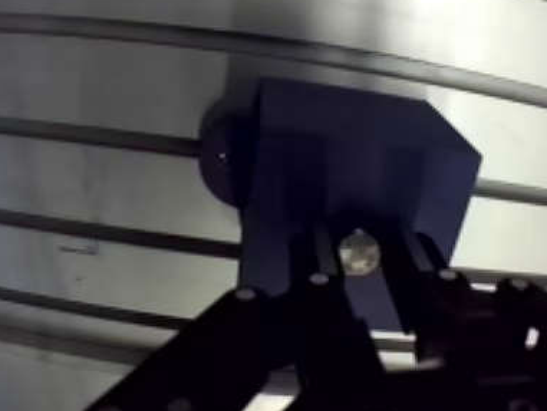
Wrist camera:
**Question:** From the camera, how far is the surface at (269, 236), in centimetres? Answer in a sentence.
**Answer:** The surface at (269, 236) lies at roughly 18.4 centimetres from the camera.

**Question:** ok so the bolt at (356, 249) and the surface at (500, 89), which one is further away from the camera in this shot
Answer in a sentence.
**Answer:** Depth comparison of the bolt at (356, 249) and the surface at (500, 89): the farther is the surface at (500, 89).

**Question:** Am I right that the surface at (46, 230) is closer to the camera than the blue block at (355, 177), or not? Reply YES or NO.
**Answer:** NO

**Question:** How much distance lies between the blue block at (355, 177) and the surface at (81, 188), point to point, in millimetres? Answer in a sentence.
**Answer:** The blue block at (355, 177) and the surface at (81, 188) sit about 140 millimetres from each other.

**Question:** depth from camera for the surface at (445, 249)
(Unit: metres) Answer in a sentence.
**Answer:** The z-distance from the camera to the surface at (445, 249) is 0.188 metres.

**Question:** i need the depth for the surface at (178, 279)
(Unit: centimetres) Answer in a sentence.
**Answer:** In this image, the depth of the surface at (178, 279) is roughly 27.6 centimetres.

